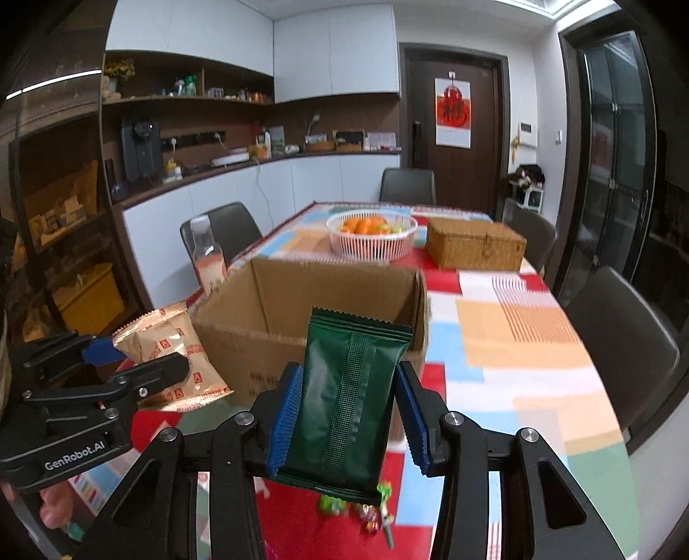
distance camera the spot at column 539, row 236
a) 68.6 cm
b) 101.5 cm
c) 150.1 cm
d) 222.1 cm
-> a
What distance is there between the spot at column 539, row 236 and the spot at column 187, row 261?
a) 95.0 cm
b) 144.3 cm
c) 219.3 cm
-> b
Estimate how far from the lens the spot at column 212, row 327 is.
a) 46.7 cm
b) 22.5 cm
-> b
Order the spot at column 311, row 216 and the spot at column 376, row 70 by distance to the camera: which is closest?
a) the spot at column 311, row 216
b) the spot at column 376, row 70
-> a
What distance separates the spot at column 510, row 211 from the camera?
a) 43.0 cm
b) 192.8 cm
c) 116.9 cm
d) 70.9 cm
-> b
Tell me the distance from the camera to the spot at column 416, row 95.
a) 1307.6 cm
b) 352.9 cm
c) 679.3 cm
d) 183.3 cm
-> d
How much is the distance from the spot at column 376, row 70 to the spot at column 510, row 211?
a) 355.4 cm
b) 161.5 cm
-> b
